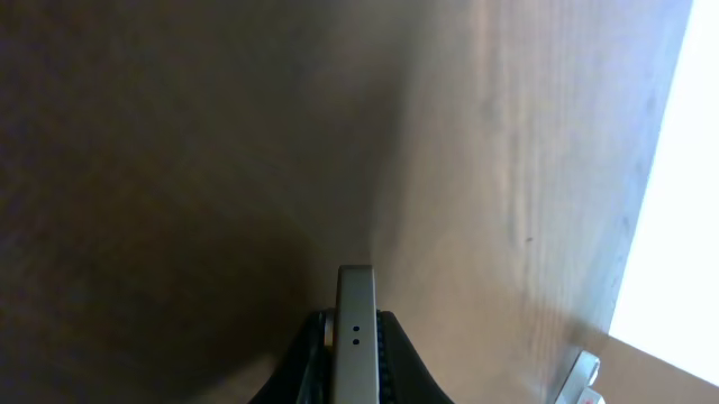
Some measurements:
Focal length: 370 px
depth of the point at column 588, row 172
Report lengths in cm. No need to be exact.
27 centimeters or so.
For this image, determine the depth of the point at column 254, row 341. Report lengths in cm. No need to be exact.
Roughly 9 centimeters.
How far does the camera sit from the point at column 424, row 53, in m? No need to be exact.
Maybe 0.10 meters.
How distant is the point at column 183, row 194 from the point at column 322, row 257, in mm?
Just about 41 millimeters.
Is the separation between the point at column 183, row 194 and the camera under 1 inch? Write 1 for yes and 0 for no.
0
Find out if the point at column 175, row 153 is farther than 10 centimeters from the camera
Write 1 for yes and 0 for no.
0
